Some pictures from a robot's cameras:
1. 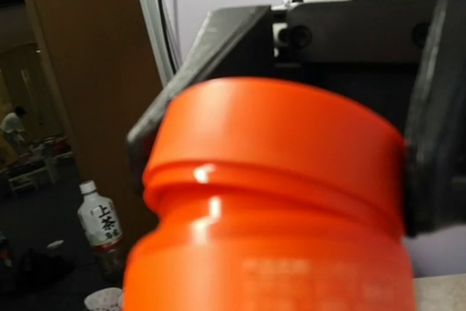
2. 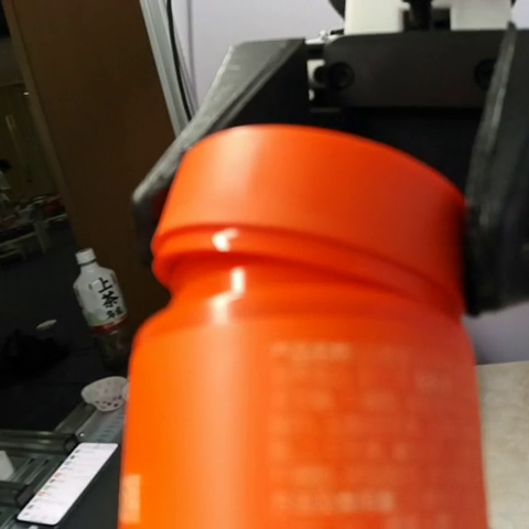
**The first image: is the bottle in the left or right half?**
left

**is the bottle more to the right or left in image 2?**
left

